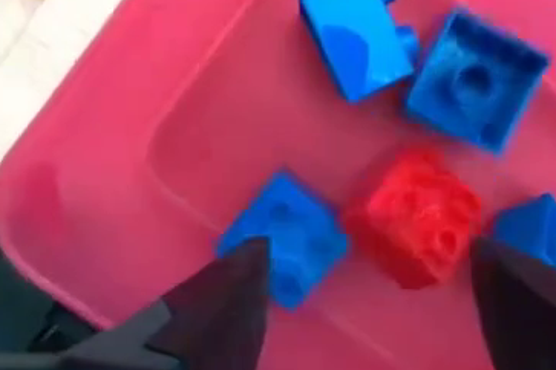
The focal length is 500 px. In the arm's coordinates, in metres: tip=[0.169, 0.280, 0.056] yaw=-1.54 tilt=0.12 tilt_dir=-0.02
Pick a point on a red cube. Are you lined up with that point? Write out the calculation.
Red cube: pixel (421, 222)
Spot straight below the gripper: (360, 201)
Gap right in the picture ≈ 0.018 m
Gap up in the picture ≈ -0.006 m
Picture right, in the arm's axes = (cos(yaw), sin(yaw)) = (cos(-1.54), sin(-1.54)) = (0.031, -1.000)
Picture up, in the arm's axes = (-sin(yaw), cos(yaw)) = (1.000, 0.031)
Move = gap right · picture right + gap up · picture up = 0.018 · (0.031, -1.000) + (-0.006) · (1.000, 0.031) = (-0.005, -0.018) m
New position = tip + move = (0.169, 0.280) + (-0.005, -0.018) = (0.164, 0.262) m
Length of the move = √((-0.005)² + (-0.018)²) = 0.019 m
Lined up (within 0.02 m)? 0.019 < 0.02, so yes
